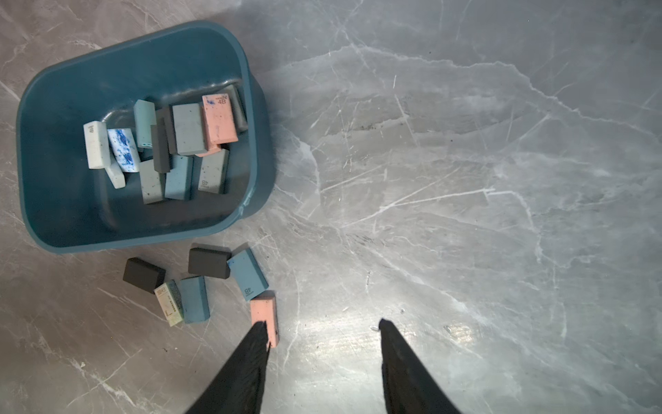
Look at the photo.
(1) Calling sorted(objects, key=lambda o: o.y) on pixel coordinates with y pointing down, which is last, the pink eraser seen at x=221, y=131 or the grey-blue eraser seen at x=244, y=269?
Solution: The grey-blue eraser.
(2) Rotate the picture 90 degrees clockwise: which edge, top or bottom, is the pink eraser seen at x=221, y=131 now closer to?
Solution: Top.
(3) After spinning the image a half circle, would the pink eraser seen at x=221, y=131 lie left or right of centre?
Solution: Right.
